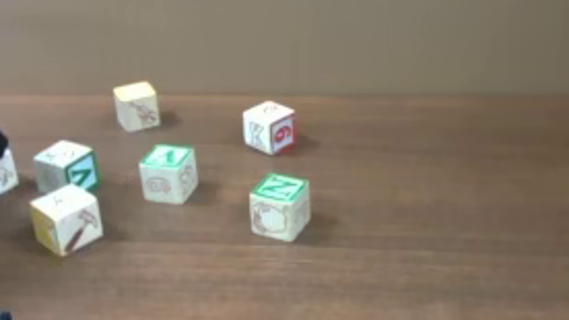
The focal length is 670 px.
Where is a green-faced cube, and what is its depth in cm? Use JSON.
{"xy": [67, 162], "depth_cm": 46.3}
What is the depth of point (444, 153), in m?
0.533
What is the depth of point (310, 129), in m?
0.575
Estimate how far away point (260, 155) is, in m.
0.529
